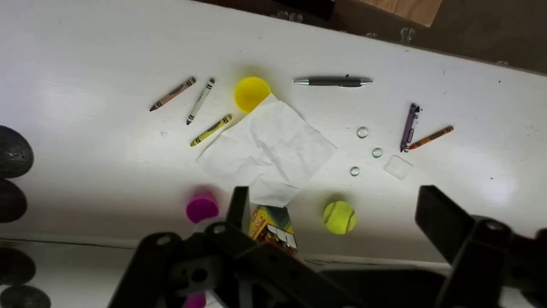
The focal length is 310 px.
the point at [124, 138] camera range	21 inches.
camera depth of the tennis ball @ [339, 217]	24 inches.
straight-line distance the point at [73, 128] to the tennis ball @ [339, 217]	20 inches.
